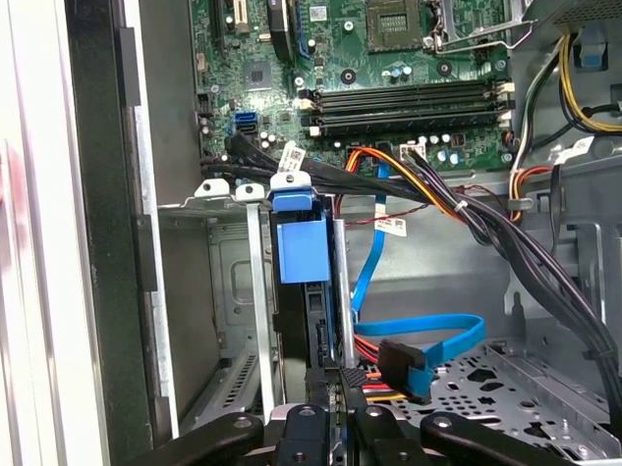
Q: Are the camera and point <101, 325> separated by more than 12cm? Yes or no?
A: Yes
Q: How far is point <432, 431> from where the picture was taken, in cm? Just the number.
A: 10.3
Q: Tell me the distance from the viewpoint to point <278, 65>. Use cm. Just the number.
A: 30.8
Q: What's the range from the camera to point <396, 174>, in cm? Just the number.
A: 27.0
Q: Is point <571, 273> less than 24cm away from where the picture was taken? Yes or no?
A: No
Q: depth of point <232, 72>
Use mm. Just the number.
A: 308
